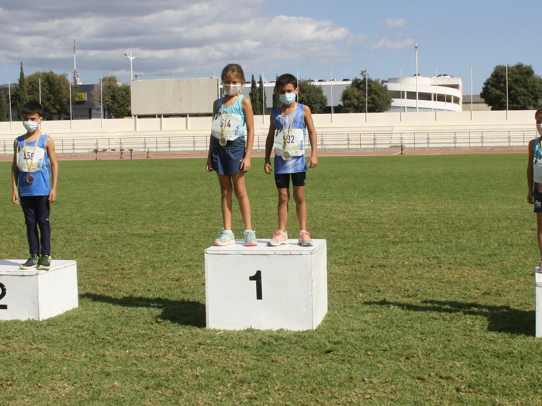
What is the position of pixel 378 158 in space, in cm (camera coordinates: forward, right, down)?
(3710, 584, -240)

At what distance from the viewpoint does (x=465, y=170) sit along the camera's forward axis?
80.4ft

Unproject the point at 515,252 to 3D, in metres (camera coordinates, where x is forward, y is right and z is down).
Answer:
(8.45, 3.04, 0.62)

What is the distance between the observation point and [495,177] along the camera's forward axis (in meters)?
21.3

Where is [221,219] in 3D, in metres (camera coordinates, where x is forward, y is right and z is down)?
(12.23, -0.88, 0.29)

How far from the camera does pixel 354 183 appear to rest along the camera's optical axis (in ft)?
66.6

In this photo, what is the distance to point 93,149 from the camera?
5257 centimetres

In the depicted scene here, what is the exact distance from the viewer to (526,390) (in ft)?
12.8

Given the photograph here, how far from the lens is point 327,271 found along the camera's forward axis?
7.58 metres

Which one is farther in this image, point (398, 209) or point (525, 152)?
point (525, 152)

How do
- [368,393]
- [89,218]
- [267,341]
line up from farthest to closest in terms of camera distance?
[89,218] → [267,341] → [368,393]

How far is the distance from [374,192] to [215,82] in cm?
5548

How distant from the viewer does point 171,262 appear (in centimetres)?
842

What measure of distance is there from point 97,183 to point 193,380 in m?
19.1

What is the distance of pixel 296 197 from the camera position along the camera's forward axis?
228 inches

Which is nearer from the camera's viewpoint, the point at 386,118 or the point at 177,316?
the point at 177,316

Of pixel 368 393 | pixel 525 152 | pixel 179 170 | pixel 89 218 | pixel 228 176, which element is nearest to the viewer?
pixel 368 393

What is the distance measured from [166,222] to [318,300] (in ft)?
23.2

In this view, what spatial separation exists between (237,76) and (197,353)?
237cm

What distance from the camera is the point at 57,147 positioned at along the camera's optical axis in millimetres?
56576

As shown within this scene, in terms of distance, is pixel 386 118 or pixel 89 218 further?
pixel 386 118

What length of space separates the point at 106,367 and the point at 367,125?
5805cm

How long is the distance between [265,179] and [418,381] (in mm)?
18518
